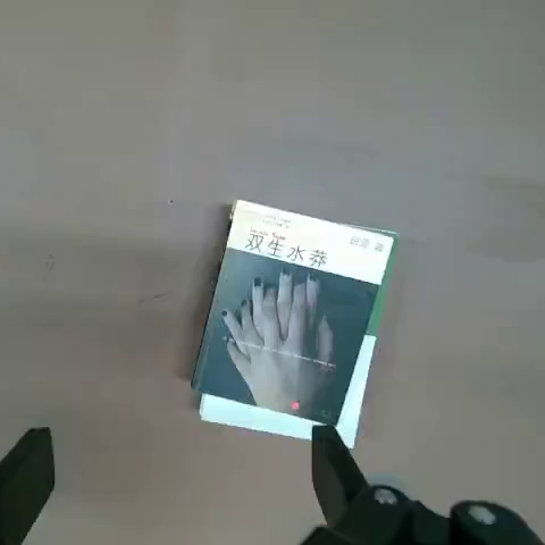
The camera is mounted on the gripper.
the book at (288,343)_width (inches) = 7.4
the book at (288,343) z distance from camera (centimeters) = 47.0
